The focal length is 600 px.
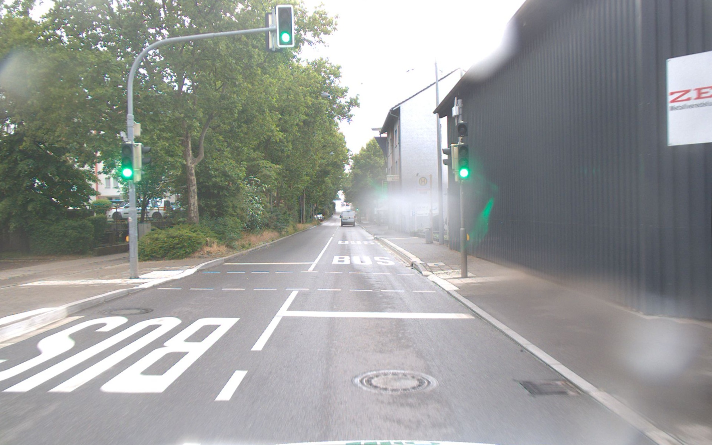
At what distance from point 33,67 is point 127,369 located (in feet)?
54.1

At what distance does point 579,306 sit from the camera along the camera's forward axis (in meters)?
10.1

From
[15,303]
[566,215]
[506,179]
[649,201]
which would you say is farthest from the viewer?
[506,179]

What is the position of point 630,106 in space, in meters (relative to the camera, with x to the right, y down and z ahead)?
(4.25, -1.69, 9.47)

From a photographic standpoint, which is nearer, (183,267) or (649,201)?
(649,201)

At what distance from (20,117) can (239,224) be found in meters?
9.69

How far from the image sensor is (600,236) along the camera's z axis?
1055 centimetres

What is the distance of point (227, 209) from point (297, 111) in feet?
46.8

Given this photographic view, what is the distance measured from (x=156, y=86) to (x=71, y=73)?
2814 mm

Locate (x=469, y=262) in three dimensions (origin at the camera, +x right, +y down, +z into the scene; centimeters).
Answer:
(330, 128, 1838)

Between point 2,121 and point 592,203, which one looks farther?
point 2,121

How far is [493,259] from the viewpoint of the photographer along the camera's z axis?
1852 cm

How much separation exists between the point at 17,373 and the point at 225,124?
26211mm

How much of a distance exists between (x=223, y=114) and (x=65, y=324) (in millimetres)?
18048

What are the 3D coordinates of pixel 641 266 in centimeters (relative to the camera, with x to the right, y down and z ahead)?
(432, 70, 925)

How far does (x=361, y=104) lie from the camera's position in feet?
158

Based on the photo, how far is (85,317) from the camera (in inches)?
364

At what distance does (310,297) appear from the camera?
38.4 ft

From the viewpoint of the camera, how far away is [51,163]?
2675 centimetres

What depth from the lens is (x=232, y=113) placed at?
84.3ft

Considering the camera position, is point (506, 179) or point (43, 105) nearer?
point (506, 179)

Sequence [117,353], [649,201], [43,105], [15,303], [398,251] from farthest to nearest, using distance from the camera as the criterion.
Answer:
[398,251] → [43,105] → [15,303] → [649,201] → [117,353]

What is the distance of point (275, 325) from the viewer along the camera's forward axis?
342 inches
